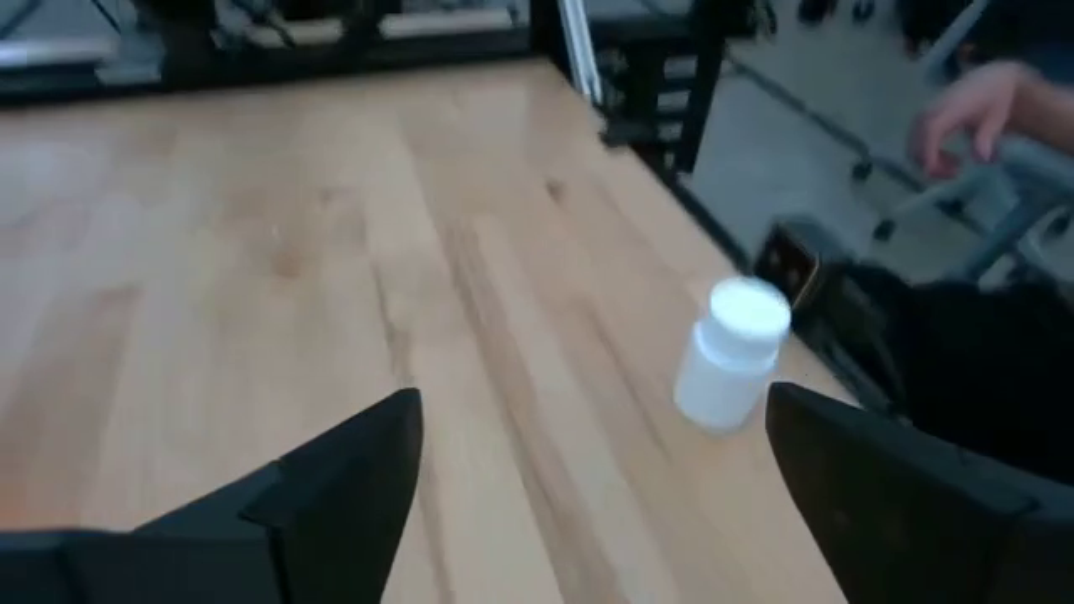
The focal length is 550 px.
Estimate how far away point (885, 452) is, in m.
0.074
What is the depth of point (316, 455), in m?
0.076
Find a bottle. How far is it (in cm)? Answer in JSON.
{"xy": [740, 329], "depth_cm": 23.3}
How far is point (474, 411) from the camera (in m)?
0.282
